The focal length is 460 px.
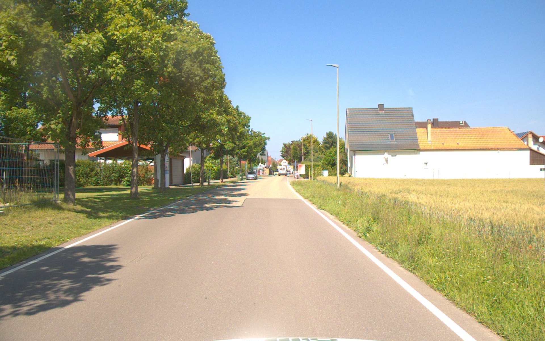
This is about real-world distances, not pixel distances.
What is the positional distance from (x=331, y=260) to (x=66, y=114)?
1085 cm

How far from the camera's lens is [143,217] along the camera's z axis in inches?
604

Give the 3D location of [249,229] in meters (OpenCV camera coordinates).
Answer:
(-0.71, 1.50, 11.71)

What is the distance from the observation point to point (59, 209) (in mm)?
14433

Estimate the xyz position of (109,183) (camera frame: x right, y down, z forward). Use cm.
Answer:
(-1545, 143, 4240)

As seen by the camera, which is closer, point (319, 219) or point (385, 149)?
point (319, 219)

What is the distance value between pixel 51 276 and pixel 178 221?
6.85 meters

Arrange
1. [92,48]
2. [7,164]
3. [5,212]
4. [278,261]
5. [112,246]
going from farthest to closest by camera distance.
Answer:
[7,164] → [5,212] → [92,48] → [112,246] → [278,261]

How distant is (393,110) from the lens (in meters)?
66.1

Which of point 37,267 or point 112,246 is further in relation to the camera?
point 112,246

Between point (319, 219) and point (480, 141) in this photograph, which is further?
point (480, 141)

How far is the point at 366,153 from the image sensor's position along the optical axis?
2475 inches

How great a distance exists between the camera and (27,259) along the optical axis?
845 cm

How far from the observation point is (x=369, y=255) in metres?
8.22

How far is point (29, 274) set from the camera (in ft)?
23.7

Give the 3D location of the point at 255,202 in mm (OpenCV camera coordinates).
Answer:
(-985, 1520, 21074)

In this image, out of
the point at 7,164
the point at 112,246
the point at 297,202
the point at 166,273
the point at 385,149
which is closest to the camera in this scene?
the point at 166,273

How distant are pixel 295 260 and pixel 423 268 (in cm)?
209

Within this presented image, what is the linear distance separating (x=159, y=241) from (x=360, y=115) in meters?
58.4

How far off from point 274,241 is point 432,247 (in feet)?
11.5

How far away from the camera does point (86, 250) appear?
30.1 feet

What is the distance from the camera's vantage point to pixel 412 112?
215ft

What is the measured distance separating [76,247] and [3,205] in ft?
18.0
